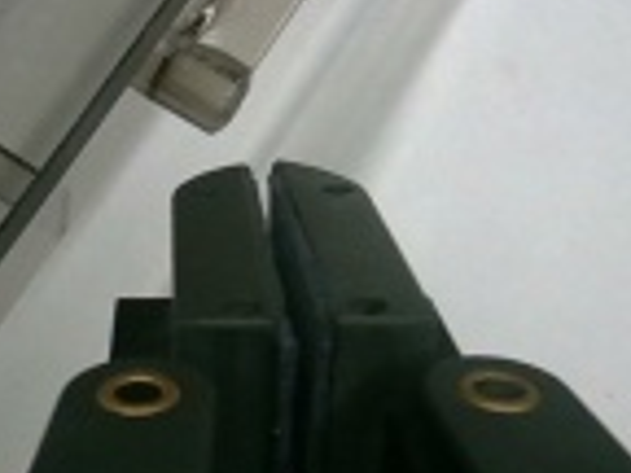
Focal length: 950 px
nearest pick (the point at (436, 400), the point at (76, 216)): the point at (436, 400)
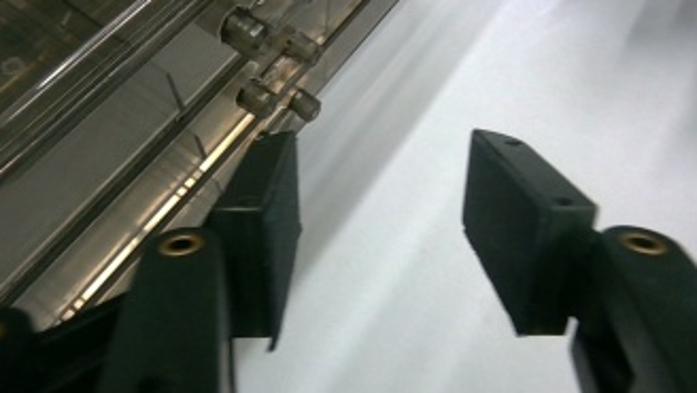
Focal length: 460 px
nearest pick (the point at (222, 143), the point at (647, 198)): the point at (222, 143)
